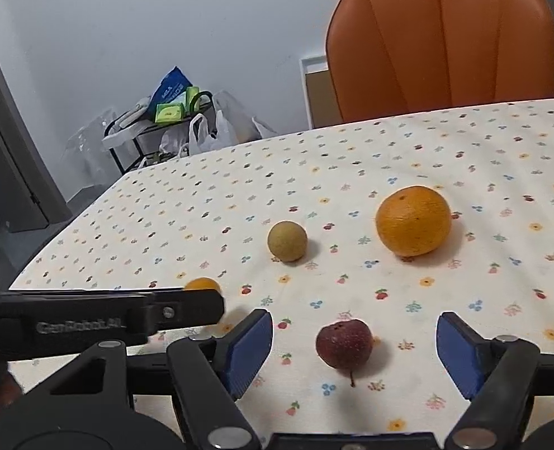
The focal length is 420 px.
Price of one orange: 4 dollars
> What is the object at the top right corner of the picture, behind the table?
A brown-orange chair back
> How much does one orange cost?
4 dollars
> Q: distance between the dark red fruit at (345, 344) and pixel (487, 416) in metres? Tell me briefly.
Estimated: 0.127m.
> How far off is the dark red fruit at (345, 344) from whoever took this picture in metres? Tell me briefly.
Somewhere near 0.183m.
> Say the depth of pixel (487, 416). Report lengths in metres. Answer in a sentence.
I'd estimate 0.058m.
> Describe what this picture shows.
A black gripper with blue pads reaches over a table with a floral-patterned cover, where several round fruit-like objects are spread out, with a chair and some bags in the background.
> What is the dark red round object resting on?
The floral-patterned table cover
